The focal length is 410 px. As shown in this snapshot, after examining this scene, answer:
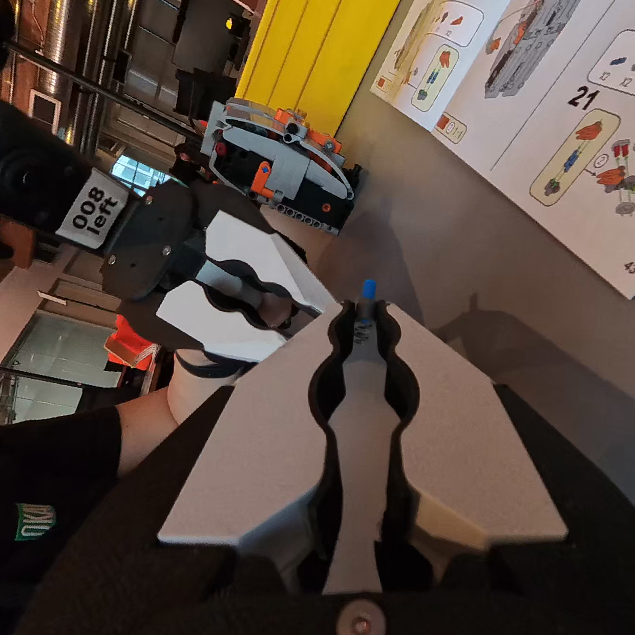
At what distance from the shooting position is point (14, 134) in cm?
19.4

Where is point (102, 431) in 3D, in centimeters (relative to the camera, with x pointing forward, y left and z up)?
(48.1, 22.9, -12.8)

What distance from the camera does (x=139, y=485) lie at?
76 millimetres

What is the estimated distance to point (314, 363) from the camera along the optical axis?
0.103m

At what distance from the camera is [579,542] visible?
56mm

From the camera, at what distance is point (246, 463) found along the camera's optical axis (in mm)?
77

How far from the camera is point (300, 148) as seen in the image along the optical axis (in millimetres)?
333

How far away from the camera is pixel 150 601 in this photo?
5.8 cm

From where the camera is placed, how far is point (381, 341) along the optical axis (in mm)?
129

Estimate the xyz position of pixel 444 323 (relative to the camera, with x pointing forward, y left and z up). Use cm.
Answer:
(18.9, -6.2, -0.3)

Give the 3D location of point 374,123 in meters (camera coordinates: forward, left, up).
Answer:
(0.370, -0.054, 0.169)

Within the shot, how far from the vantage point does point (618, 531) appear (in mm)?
57
